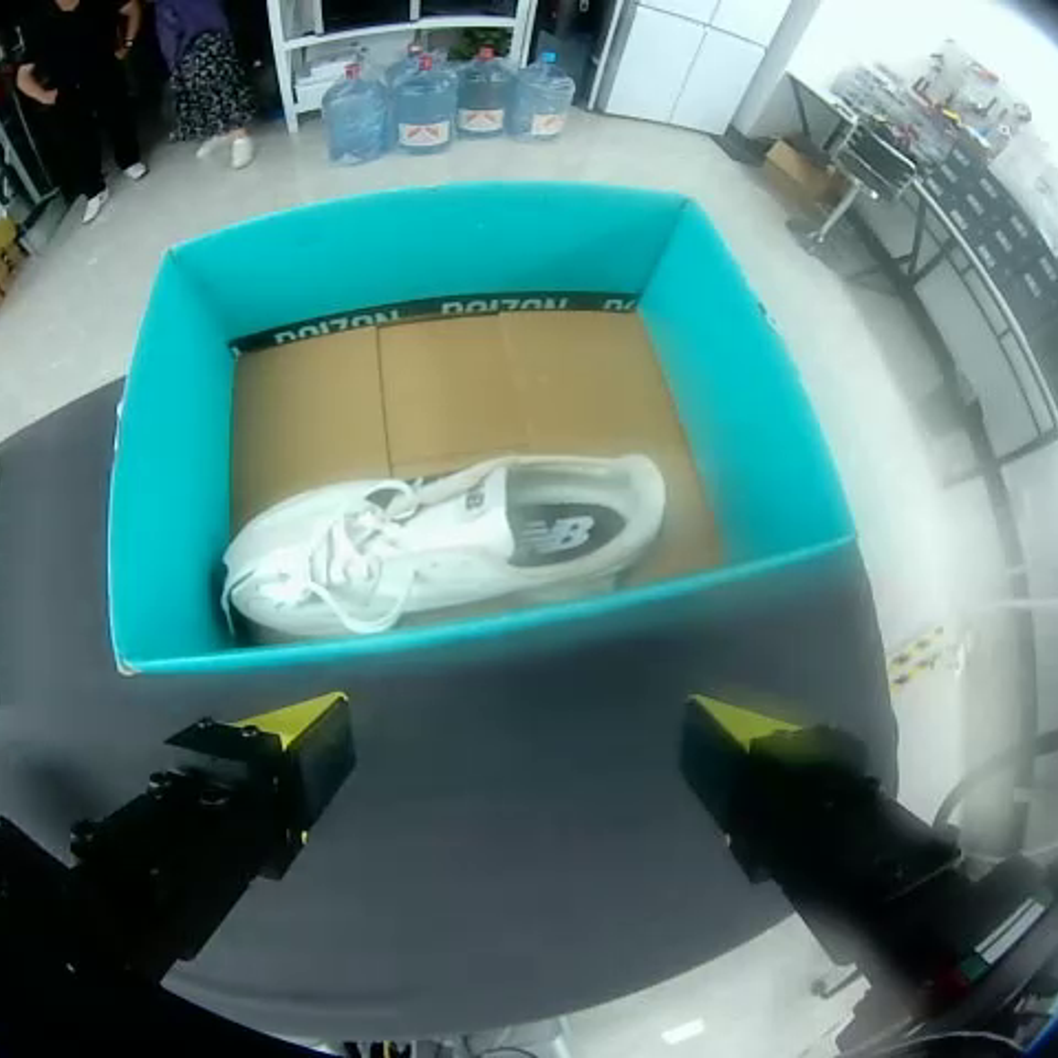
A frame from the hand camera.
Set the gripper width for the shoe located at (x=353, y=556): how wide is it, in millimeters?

68 millimeters.

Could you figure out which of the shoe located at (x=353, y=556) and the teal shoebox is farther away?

The teal shoebox.

